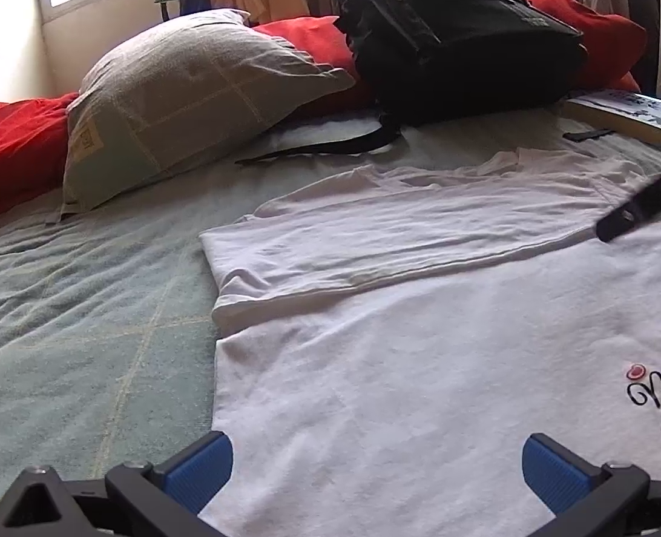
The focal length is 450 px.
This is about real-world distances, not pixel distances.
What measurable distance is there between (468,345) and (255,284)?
15.1cm

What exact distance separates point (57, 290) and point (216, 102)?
337 millimetres

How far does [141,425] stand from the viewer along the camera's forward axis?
23.3cm

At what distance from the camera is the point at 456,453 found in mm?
189

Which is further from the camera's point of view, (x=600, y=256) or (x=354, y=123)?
(x=354, y=123)

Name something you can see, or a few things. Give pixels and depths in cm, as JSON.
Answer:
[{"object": "grey pillow", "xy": [189, 103], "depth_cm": 59.1}, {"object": "white T-shirt", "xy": [443, 358], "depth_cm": 24.0}, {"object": "black backpack", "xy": [456, 37], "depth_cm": 51.5}]

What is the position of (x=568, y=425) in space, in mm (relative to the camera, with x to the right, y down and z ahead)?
(117, 75, 190)

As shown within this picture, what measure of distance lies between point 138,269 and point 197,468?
0.323m

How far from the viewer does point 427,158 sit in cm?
50.7

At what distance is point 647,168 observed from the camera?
0.450 metres

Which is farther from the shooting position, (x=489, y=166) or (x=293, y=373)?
(x=489, y=166)

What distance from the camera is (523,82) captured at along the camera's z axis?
598 millimetres

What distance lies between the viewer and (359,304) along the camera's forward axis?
288 mm

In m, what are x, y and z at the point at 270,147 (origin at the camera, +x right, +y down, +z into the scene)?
(-0.085, -0.171, 0.617)

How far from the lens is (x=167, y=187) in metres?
0.571

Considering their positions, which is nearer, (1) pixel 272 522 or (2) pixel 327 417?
(1) pixel 272 522

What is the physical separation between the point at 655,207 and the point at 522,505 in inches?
7.31

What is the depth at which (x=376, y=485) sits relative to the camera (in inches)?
7.15
